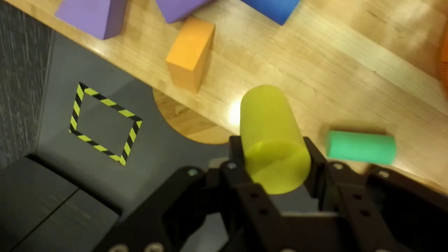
Input: The green cylindrical block at pixel x=371, y=148 width (inches)? Digits only.
Output: 1.4
Input: Find the distance between the purple block at pixel x=95, y=16 and the orange block at pixel x=186, y=60. Report lengths in inches. Digits only.
Output: 5.3
Input: Tell me the distance from the viewpoint to the purple block at pixel x=95, y=16. Report lengths in inches. Digits only.
Output: 12.7
